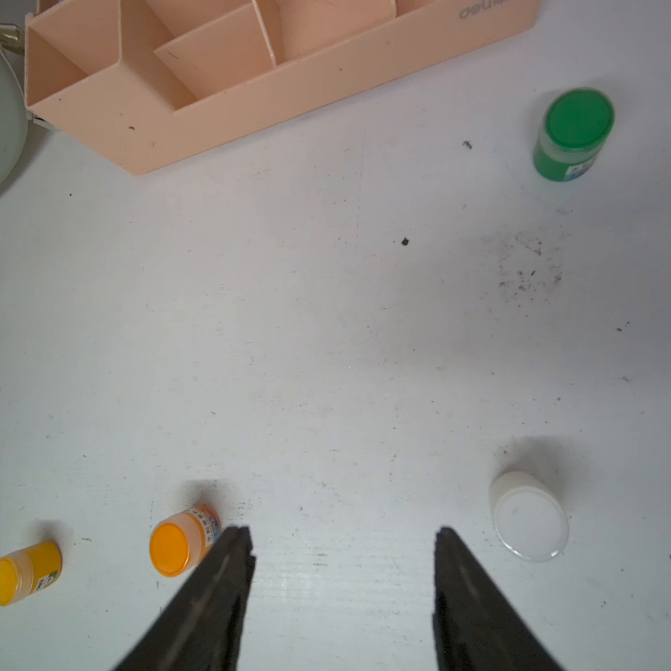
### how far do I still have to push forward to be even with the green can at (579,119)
Looks like 16.0 cm.

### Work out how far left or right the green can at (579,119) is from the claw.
Around 12.7 cm to the right.

